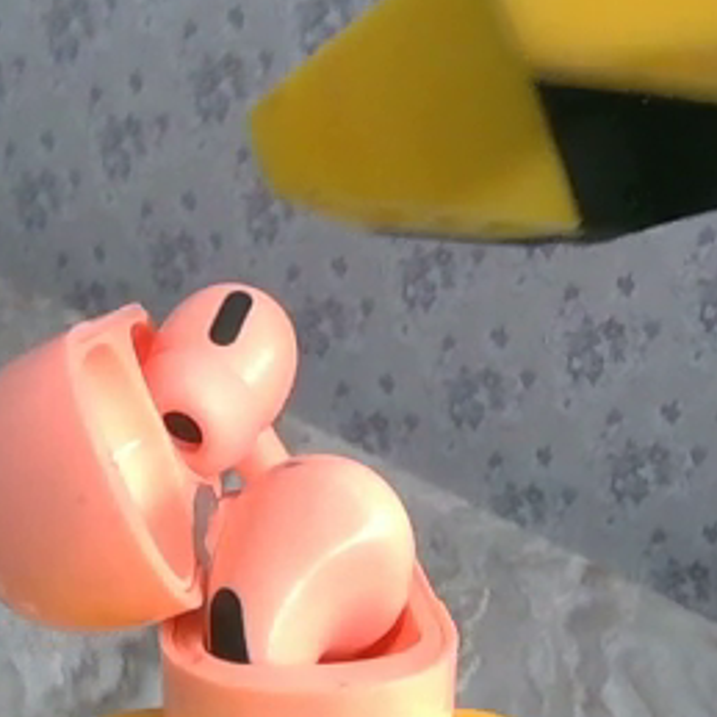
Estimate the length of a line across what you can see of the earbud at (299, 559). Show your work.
True span ≈ 1.5 cm
Edge pixels: (214, 559), (413, 559)
Apparent span = 413 - 214 = 199 px
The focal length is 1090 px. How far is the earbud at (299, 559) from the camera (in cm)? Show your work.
Depth = focal length · true span / apparent span = 1090 · 1.5 / 199 = 8.2 cm
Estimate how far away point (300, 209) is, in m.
0.724
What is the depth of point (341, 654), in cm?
7.9
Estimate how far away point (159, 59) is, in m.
0.722
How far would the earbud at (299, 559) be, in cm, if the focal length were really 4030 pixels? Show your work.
Depth = focal length · true span / apparent span = 4030 · 1.5 / 199 = 30.4 cm
